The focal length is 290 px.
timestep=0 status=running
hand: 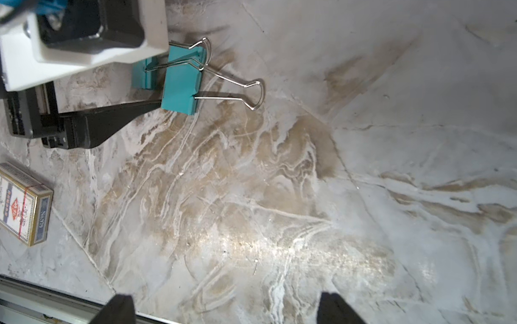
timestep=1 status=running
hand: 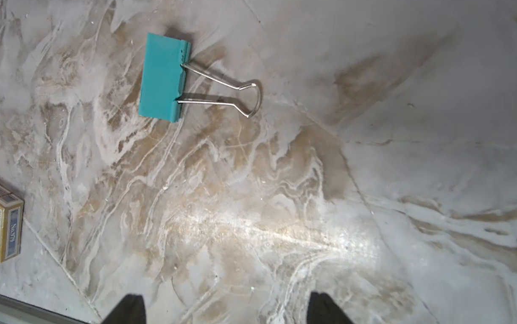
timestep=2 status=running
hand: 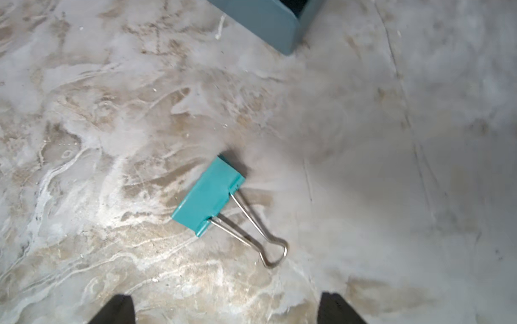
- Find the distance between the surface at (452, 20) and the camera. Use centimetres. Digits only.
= 19.3
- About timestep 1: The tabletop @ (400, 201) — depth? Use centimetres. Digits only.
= 16.7
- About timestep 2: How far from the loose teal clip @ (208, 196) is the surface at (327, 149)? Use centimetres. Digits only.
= 8.6
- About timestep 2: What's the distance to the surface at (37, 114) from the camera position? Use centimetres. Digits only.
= 20.7
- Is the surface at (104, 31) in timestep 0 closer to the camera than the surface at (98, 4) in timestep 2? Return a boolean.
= True
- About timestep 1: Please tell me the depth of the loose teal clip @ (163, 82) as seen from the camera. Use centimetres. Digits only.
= 17.9
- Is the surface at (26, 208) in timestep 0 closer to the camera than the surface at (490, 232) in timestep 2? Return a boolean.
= False
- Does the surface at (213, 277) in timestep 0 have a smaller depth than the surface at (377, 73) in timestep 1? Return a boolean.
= False
